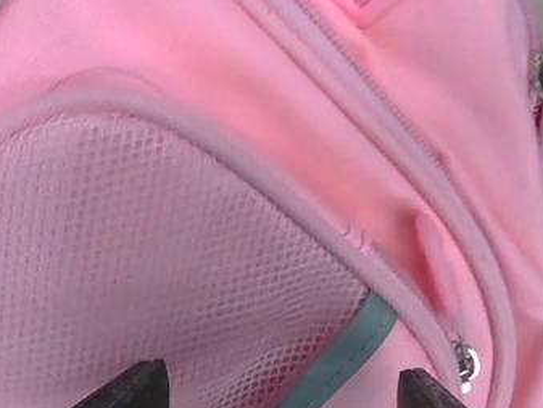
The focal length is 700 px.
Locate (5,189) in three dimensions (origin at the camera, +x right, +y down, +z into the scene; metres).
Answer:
(-0.053, -0.003, 0.142)

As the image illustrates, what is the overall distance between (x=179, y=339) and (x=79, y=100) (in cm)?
5.6

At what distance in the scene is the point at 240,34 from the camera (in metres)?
0.155

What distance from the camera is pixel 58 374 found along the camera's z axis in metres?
0.157

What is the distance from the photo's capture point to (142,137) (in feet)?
0.467

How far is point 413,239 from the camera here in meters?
0.172

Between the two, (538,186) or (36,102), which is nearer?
(36,102)

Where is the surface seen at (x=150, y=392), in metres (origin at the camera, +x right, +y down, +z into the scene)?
(-0.023, 0.035, 0.129)

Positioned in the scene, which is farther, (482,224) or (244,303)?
(482,224)

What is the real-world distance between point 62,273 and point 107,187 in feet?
0.070

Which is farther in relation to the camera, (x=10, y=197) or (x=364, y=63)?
(x=364, y=63)

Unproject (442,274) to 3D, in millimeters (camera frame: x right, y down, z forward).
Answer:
(43, 18, 171)

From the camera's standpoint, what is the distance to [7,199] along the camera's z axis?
143 mm

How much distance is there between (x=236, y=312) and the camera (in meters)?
0.156

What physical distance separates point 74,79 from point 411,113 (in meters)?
0.078

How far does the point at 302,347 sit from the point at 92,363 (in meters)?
0.048

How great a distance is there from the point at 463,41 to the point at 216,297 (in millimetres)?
83

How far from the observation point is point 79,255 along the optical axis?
149 mm

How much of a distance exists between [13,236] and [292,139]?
0.063 m

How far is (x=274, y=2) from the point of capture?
0.507ft

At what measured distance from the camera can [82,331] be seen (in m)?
0.155
